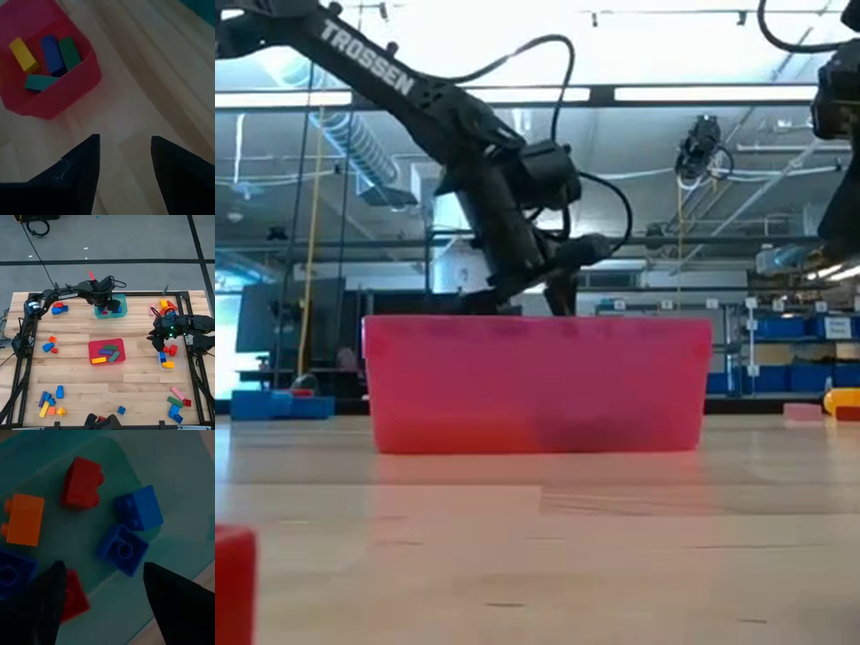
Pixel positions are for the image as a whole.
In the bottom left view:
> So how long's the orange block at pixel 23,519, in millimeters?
about 31 millimeters
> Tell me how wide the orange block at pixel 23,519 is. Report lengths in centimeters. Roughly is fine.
about 2 centimeters
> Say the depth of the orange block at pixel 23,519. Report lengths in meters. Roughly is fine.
about 0.12 meters
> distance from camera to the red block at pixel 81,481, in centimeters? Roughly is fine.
about 13 centimeters
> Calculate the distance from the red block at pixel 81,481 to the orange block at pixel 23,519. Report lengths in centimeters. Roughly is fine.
about 5 centimeters
